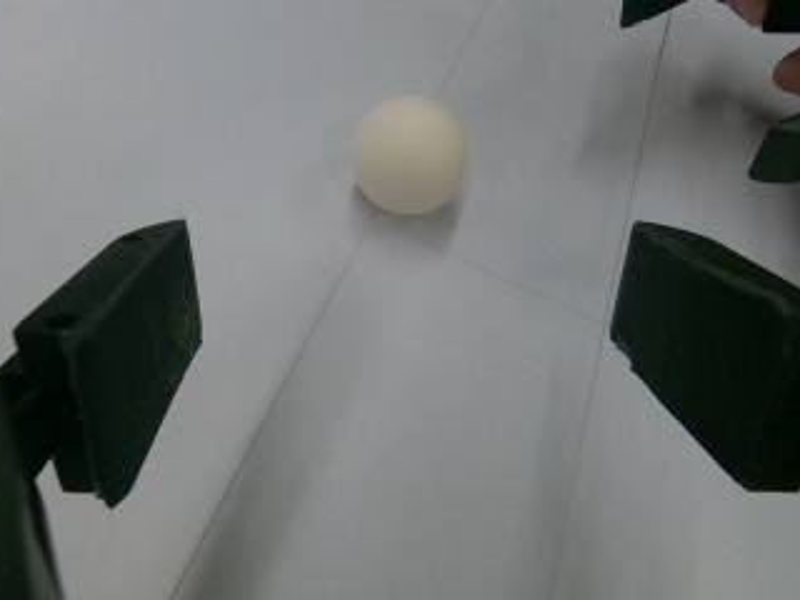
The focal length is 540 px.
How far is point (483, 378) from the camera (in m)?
0.176
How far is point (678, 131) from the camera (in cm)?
25.9
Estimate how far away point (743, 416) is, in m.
0.061
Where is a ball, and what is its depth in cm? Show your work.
Position in the image: (411, 143)
Endpoints: (410, 98), (410, 213)
Span in pixels = 213 - 98 = 115 px
True span: about 3.7 cm
Depth = focal length * true span / span in pixels = 540 * 3.7 / 115 = 17.4 cm
